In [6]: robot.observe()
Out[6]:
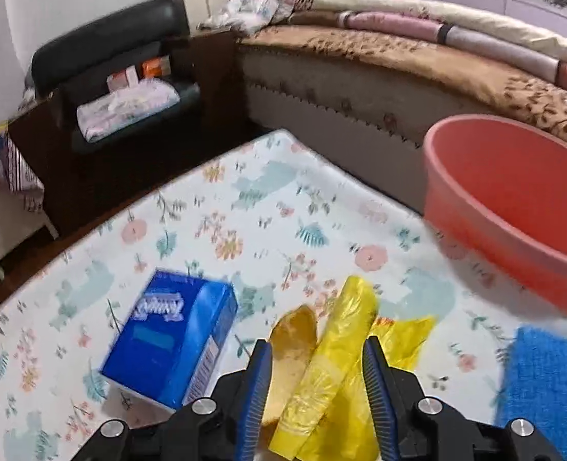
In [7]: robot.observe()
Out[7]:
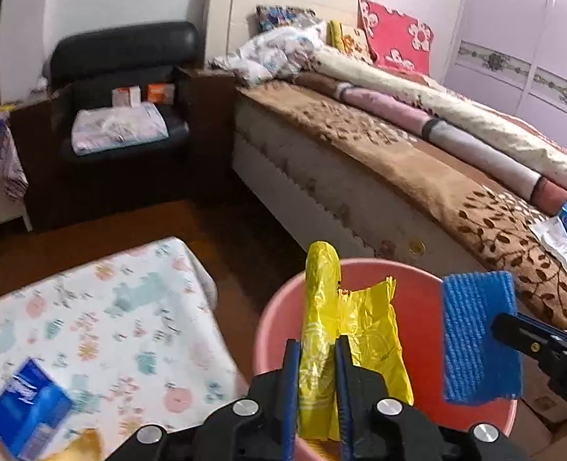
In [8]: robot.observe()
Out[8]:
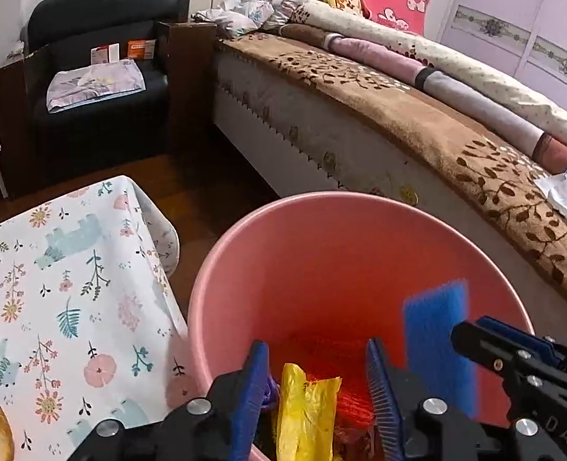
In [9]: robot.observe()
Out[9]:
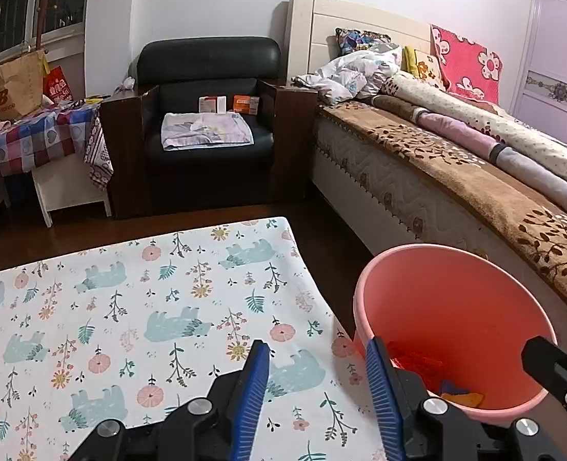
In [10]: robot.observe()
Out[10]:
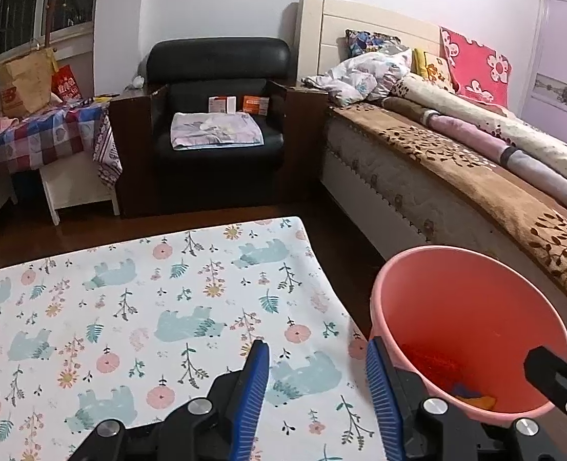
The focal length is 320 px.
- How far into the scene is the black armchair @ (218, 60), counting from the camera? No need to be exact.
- 1490 millimetres
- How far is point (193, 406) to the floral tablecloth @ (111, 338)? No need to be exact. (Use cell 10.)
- 221 millimetres
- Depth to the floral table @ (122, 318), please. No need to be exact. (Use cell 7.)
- 252 millimetres
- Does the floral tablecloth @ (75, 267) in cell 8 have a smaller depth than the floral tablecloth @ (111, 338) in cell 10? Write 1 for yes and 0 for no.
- 1
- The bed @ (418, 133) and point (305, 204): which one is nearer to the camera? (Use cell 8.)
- point (305, 204)
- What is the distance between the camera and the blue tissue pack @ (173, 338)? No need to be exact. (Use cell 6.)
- 138 millimetres
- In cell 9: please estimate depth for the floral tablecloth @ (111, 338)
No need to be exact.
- 248 millimetres
